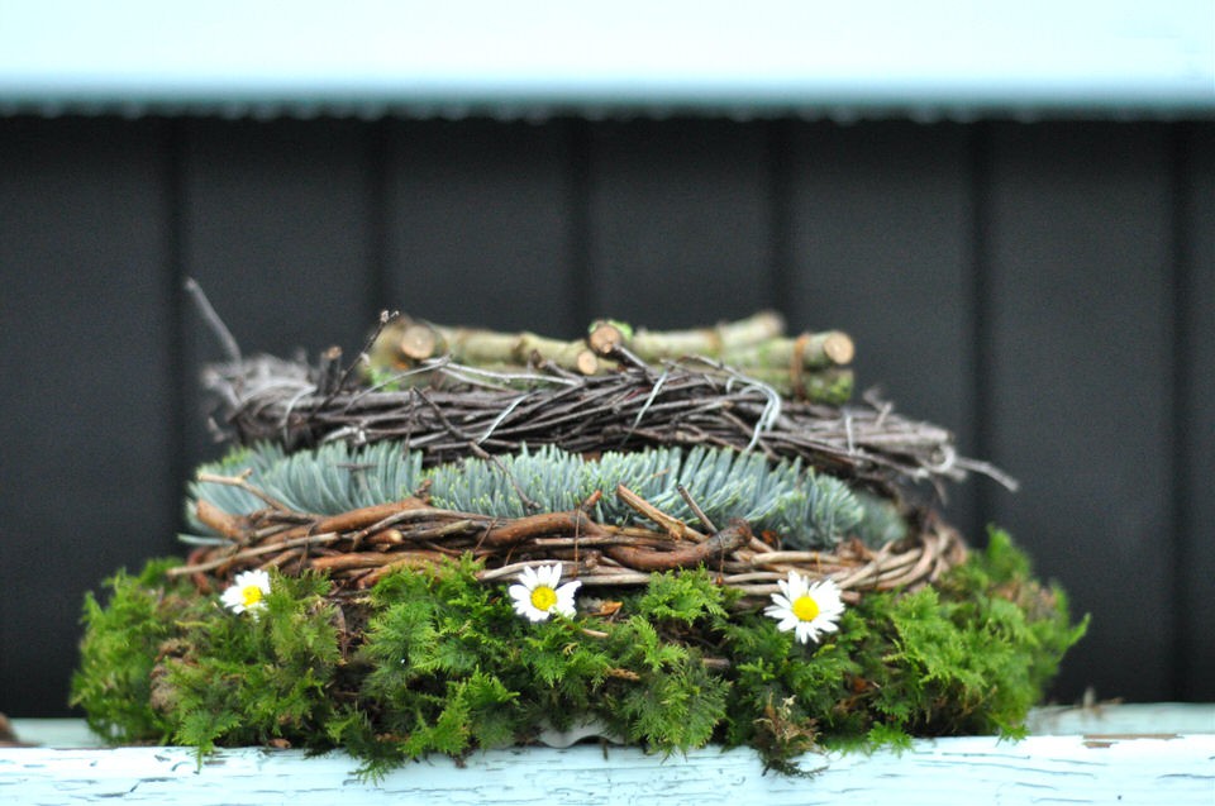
### How far is the small white flower at (806, 606) from me, looking through this camera? Tell me briefly.
17.9 inches.

### How wide is the small white flower at (806, 606), so I know how far to open the claw? Tell me briefly.
0.8 inches wide.

### From end to end, how long is the layered wreath at (567, 559)? Tell me briefly.
10.7 inches, roughly.

